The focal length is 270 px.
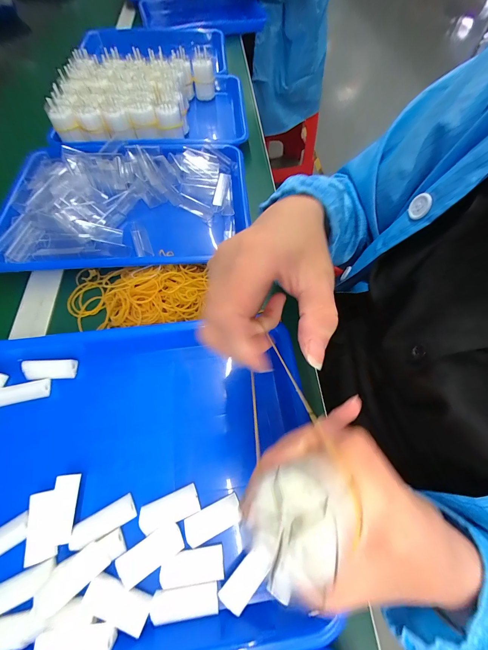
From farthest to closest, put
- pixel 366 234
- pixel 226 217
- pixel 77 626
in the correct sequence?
pixel 226 217 > pixel 366 234 > pixel 77 626

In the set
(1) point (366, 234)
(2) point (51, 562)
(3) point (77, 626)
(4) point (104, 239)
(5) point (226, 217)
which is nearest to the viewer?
(3) point (77, 626)

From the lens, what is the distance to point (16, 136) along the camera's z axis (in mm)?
1017

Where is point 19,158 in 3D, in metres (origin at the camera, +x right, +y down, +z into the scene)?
(-0.927, -0.686, 1.121)

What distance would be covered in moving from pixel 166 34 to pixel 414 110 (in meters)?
0.66

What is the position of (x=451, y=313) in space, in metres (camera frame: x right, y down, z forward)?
(0.136, -0.007, 0.178)

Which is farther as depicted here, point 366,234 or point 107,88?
point 107,88

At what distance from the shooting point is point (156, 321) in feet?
0.98

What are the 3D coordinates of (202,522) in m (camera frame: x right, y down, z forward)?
(-0.034, 0.159, 0.219)

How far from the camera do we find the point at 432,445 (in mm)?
193

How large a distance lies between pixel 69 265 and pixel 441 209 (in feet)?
1.22

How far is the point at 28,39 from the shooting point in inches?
24.59

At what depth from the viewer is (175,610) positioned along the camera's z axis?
19.3cm

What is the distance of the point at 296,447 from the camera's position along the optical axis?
5.40 inches

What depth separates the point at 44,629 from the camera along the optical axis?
0.18 meters

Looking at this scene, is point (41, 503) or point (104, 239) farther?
point (104, 239)

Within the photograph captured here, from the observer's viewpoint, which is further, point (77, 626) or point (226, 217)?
point (226, 217)

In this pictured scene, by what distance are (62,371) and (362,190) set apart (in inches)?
14.42

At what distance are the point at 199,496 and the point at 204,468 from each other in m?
0.02

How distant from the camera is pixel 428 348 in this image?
0.18 metres

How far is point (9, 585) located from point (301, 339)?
27.4 centimetres

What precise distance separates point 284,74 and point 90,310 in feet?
4.02

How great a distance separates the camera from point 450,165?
21.0 centimetres
